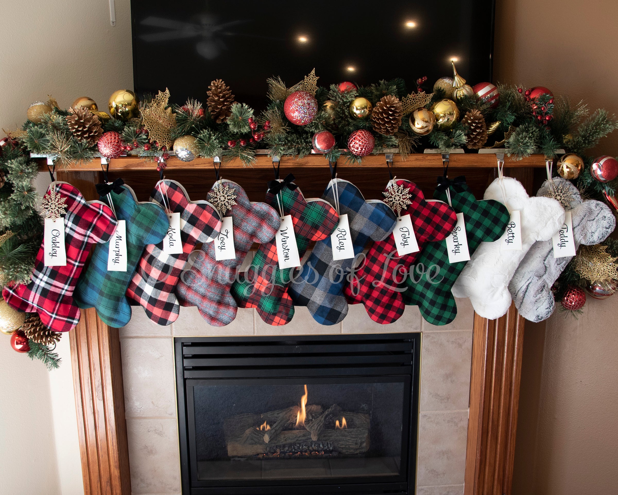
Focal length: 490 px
distance from camera to the white name tag at x=286, y=244 - 4.6 feet
further back: the pinecone at x=219, y=100 or point x=513, y=54 - Point x=513, y=54
camera proximity point x=18, y=266 vs point x=581, y=348 - Point x=18, y=266
